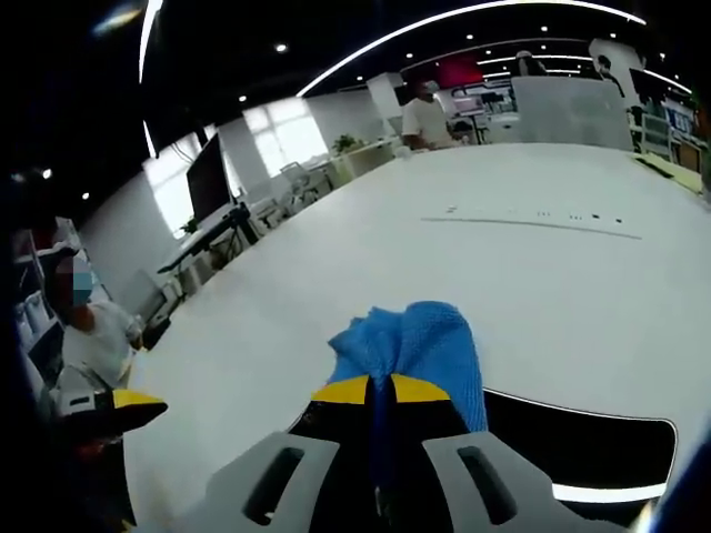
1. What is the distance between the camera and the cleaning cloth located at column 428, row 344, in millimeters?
118 mm
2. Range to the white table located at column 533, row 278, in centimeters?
15.3 cm
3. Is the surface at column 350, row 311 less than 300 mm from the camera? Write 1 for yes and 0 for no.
1
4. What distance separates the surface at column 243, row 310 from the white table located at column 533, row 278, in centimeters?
33.1 cm
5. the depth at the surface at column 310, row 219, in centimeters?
52.5 cm
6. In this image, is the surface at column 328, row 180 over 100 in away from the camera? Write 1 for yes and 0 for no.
1
